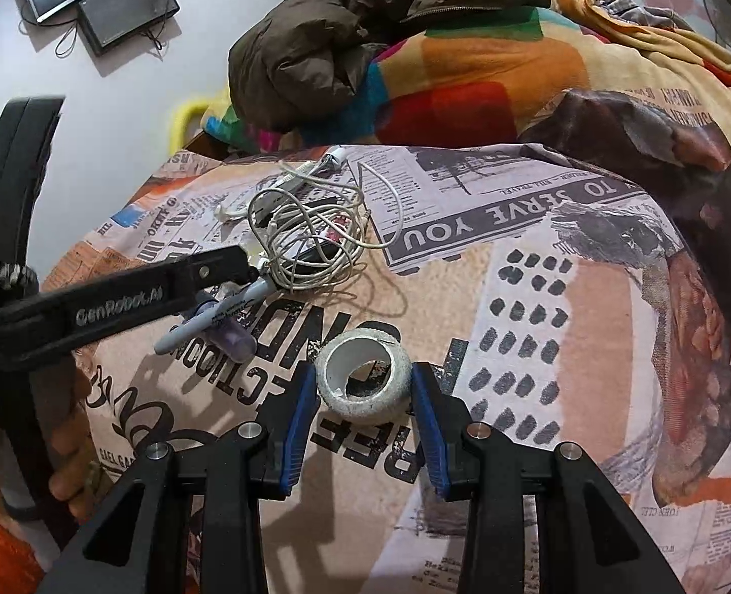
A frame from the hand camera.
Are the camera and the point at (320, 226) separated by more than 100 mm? Yes
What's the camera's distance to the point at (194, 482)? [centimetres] 6.0 cm
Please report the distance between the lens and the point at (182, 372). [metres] 0.185 m
